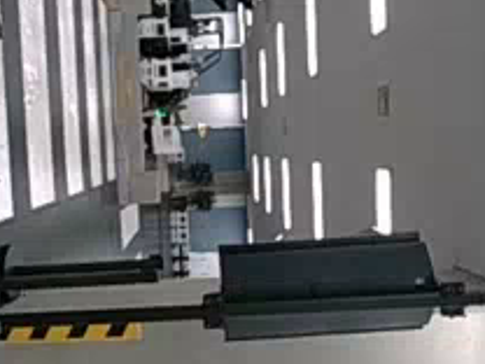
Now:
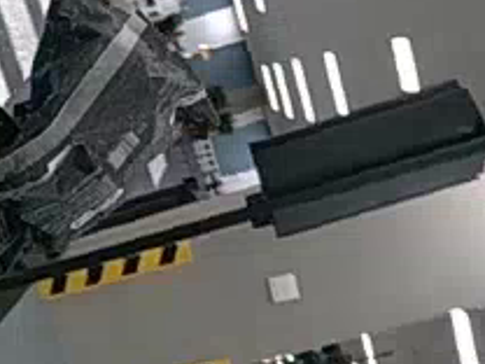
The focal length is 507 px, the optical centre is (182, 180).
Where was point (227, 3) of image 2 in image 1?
[235, 89]
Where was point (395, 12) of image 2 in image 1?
[384, 144]
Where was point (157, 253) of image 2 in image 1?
[107, 323]
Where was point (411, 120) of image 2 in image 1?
[371, 261]
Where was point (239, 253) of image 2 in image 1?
[186, 342]
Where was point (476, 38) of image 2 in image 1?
[450, 190]
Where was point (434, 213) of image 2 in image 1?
[379, 348]
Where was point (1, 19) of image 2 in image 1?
[19, 63]
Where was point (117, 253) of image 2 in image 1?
[67, 320]
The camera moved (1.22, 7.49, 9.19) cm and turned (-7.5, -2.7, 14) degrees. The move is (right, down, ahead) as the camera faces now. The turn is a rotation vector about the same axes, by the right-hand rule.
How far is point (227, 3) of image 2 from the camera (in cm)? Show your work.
In image 1: (235, 89)
Lens distortion: small
Corrected for the turn = (235, 89) rotated by (7.5, 2.7, -14) degrees = (228, 5)
Parallax in y = 5 - 3 = 2 px, too small to triangulate
Estimated depth ≈ 969.4 cm
